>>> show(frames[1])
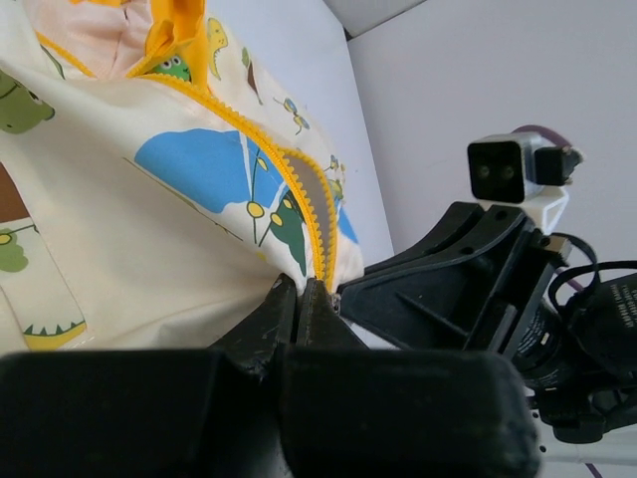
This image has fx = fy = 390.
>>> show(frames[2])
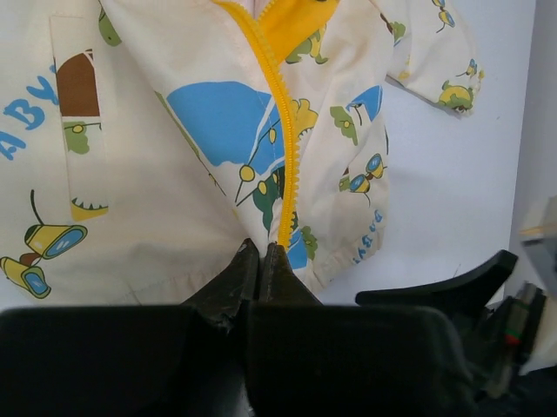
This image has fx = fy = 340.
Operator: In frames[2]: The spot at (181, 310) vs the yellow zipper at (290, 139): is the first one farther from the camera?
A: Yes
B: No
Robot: B
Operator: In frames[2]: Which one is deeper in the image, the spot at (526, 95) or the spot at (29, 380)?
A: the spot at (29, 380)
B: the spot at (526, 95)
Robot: B
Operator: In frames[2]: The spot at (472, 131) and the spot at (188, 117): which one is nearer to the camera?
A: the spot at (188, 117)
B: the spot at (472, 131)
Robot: A
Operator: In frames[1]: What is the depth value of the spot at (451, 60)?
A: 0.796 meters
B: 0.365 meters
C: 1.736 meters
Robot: A
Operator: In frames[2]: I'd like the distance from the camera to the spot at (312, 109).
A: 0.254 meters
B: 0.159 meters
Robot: A
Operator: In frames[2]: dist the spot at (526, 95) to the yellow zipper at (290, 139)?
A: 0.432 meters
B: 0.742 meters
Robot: B
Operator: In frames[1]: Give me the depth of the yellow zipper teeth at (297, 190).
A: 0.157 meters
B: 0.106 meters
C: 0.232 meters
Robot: A
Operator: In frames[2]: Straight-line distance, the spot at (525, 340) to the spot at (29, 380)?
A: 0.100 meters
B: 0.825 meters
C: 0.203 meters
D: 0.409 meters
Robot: C
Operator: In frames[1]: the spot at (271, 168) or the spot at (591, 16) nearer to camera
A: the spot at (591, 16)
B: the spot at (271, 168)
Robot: B
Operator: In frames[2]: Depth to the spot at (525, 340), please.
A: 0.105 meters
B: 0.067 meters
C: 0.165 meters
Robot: C
